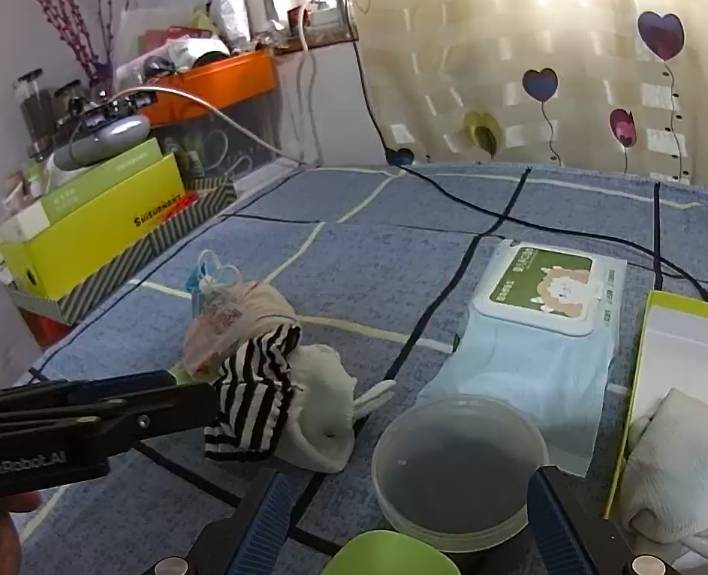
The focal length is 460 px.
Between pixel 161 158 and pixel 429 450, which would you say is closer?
pixel 429 450

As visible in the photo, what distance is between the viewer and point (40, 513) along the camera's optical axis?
0.243 meters

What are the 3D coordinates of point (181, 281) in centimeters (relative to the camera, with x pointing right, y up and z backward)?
(-18.5, 1.1, -47.3)

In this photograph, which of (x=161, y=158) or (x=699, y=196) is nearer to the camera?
(x=699, y=196)

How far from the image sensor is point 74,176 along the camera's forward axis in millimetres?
554

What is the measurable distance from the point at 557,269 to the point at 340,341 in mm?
163

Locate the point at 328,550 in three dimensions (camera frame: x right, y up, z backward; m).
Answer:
(-0.015, -0.128, -0.200)

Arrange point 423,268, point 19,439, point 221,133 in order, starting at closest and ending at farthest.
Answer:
point 19,439 < point 423,268 < point 221,133

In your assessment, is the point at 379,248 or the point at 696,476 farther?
the point at 379,248

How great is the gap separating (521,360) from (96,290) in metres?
0.490

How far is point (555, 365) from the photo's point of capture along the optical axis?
0.203 m

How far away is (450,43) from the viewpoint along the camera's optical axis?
0.532 metres

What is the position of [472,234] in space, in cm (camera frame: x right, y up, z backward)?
(11.4, 5.3, -43.9)

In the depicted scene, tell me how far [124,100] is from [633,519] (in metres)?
0.719

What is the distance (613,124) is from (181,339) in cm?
54.3

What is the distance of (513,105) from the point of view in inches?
21.58

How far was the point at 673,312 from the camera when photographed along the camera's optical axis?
0.264 m

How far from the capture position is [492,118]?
0.575 m

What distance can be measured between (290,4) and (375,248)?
0.598m

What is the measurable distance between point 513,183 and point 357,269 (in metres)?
0.244

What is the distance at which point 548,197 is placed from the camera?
19.41 inches

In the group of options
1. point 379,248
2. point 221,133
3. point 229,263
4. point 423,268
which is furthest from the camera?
point 221,133

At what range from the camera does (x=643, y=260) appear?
36.3cm
